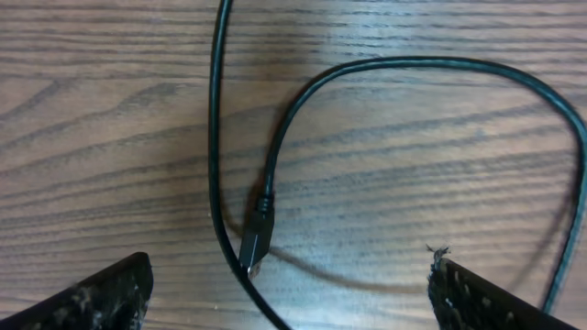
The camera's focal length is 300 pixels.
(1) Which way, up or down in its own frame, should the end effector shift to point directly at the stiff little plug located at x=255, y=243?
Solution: down
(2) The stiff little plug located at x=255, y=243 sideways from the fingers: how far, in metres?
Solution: left by 0.017
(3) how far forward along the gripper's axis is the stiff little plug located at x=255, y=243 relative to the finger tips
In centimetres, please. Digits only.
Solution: 3.8
